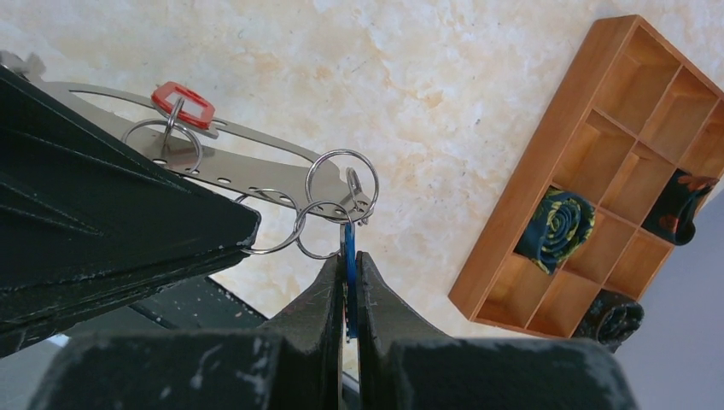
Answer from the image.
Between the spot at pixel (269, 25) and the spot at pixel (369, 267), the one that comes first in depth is the spot at pixel (369, 267).
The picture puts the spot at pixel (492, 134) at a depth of 40 cm.
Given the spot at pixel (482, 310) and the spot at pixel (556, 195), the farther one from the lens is the spot at pixel (482, 310).
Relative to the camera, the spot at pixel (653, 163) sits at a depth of 45 cm.
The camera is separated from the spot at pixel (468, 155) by 40 cm.
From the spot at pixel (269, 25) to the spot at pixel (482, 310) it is 38 cm.
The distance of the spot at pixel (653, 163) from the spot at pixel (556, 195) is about 18 cm.
